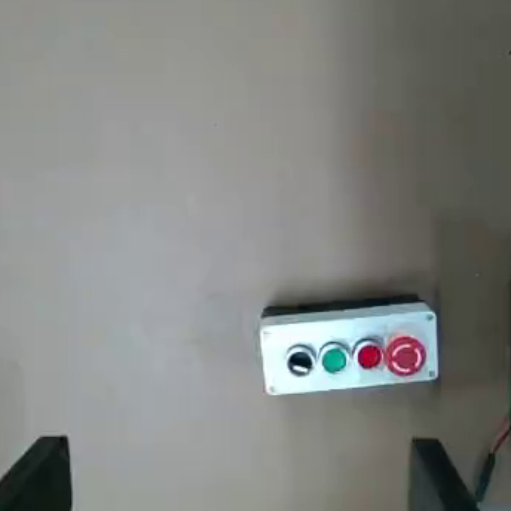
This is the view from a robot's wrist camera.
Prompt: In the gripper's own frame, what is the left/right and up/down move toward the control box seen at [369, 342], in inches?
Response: Shift 3.6 in right and 3.0 in down.

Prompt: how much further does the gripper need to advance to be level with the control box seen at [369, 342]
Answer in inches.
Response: 15.2 in or so.

